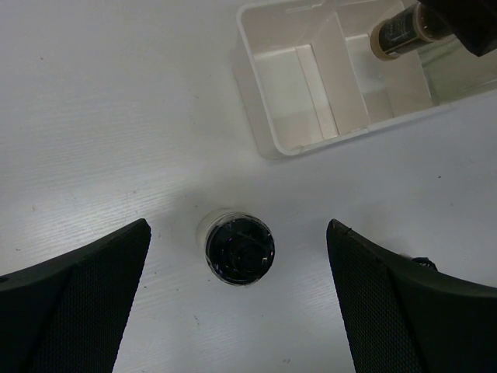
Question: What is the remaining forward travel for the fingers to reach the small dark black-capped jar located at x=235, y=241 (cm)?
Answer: 3.7 cm

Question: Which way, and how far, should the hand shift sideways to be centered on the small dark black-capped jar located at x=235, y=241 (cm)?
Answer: 0.4 cm to the left

